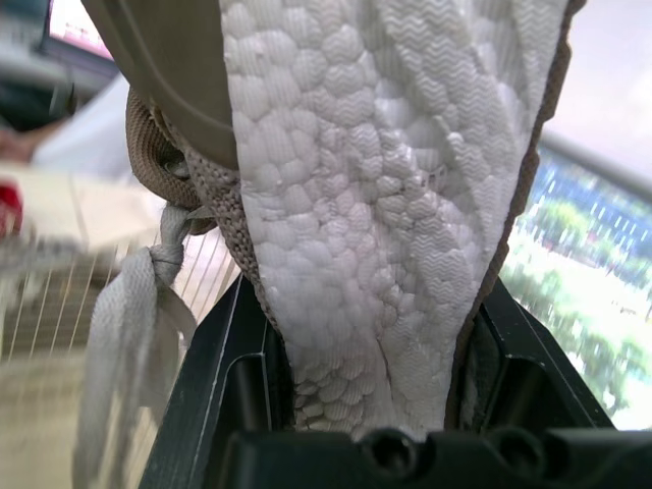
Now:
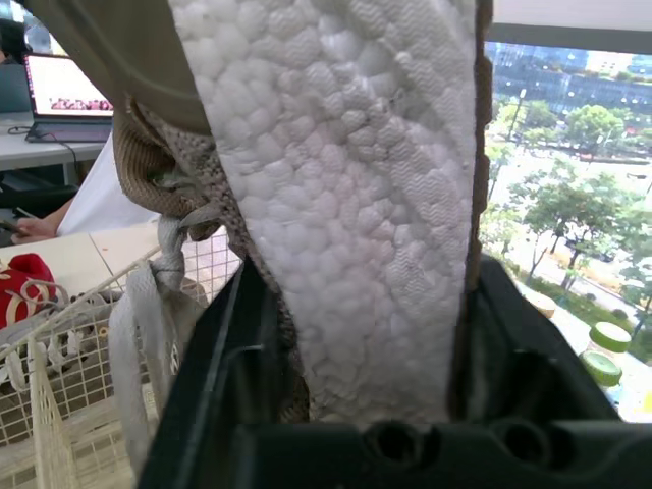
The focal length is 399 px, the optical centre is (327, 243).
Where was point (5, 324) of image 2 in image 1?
out of view
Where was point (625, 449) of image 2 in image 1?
on the gripper
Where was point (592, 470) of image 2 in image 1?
on the gripper
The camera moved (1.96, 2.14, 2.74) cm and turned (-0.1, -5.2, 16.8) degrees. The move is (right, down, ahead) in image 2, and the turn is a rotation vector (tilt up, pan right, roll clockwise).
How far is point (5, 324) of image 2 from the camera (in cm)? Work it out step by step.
Match in image 1: out of view, so can't triangulate
Depth by eye ≈ 44.2 cm
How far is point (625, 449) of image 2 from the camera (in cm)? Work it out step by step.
Match in image 1: it moves with the camera, so can't triangulate
Depth by eye ≈ 5.4 cm
